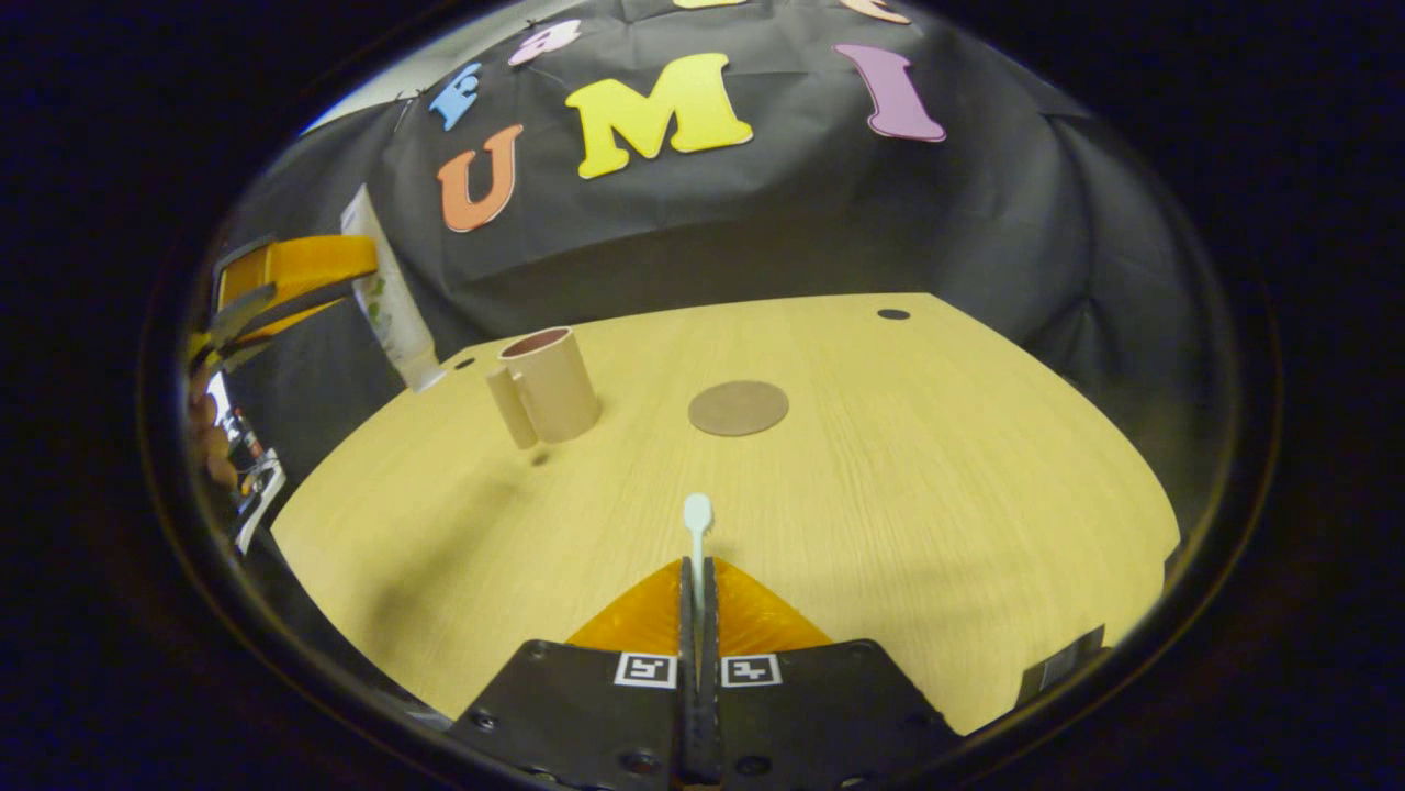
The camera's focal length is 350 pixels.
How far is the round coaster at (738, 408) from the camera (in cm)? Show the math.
Physical span: about 9.5 cm
Opposite edges: (688, 408), (787, 408)
Span in the image = 787 - 688 = 99 px
Distance = focal length * physical span / span in the image = 350 * 9.5 / 99 = 33.6 cm
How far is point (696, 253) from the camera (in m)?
0.601
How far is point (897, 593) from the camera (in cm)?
14.4
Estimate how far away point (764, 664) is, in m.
0.063
